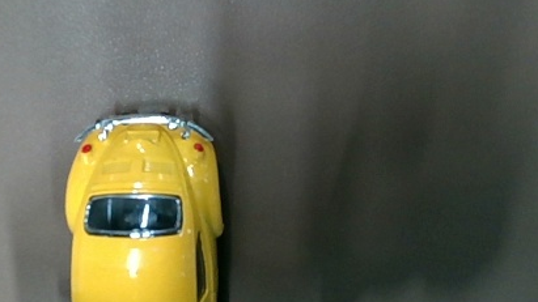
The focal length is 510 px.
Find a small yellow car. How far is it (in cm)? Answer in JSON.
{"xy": [143, 195], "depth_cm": 12.9}
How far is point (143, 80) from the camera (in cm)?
15.1
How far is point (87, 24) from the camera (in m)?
0.15
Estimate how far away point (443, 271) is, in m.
0.16
